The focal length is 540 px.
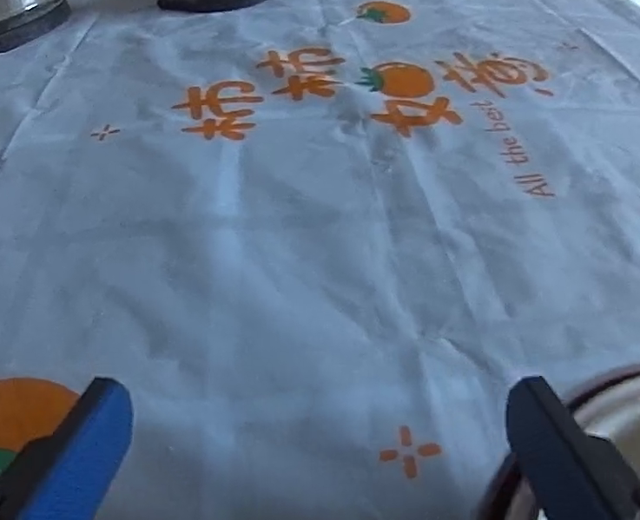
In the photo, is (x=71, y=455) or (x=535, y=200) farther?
(x=535, y=200)

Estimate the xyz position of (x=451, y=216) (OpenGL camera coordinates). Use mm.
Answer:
(67, 22, -267)

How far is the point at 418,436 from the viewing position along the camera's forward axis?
0.185 m

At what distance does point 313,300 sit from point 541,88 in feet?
0.863

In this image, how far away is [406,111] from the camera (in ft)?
1.109

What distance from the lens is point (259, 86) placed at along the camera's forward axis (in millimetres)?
367

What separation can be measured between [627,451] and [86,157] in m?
0.324

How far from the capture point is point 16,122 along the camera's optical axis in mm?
353

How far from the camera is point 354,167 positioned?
0.973ft

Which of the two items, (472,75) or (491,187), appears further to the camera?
(472,75)

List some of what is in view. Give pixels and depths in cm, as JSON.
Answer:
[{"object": "tablecloth", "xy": [332, 212], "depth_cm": 27.1}]

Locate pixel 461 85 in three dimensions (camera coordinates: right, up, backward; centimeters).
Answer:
(10.4, 12.7, -36.6)

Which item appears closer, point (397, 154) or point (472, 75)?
point (397, 154)

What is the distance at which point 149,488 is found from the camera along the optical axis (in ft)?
0.562

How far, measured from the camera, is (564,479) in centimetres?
8.3

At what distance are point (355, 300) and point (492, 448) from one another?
0.087 meters

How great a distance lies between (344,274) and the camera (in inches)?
9.47

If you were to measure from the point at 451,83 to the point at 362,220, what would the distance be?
169mm
